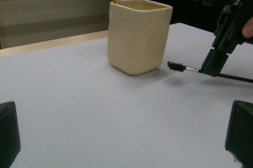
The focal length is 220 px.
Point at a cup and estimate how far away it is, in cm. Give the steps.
Position in the image: (139, 36)
Endpoints: (107, 35), (166, 38)
Apparent size = √((166 - 107)² + (38 - 35)²) = 59 px
Actual size ≈ 9.7 cm
Depth = focal length × actual size / apparent size = 220 × 9.7 / 59 = 36.2 cm
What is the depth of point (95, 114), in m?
0.29
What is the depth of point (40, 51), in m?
0.45
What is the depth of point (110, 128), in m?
0.26
